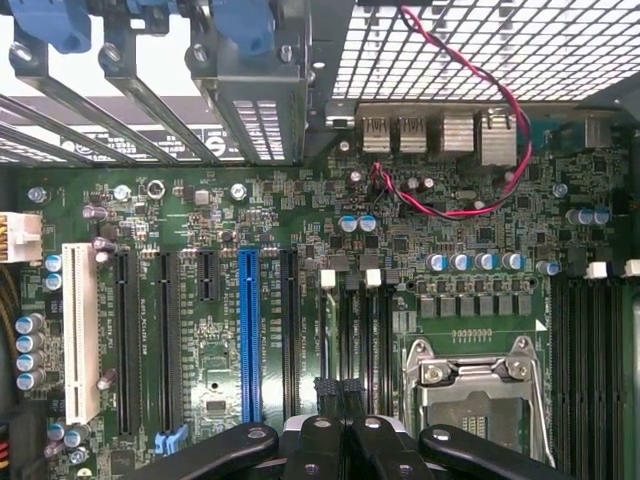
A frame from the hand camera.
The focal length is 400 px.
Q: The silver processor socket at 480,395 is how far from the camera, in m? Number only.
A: 0.207
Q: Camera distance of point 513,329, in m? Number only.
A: 0.211
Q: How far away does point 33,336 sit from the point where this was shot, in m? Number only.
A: 0.192
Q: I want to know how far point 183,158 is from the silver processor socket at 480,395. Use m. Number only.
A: 0.194
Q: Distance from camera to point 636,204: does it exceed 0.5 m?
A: No
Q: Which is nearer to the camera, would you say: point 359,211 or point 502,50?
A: point 502,50
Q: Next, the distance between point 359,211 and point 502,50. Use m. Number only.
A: 0.100
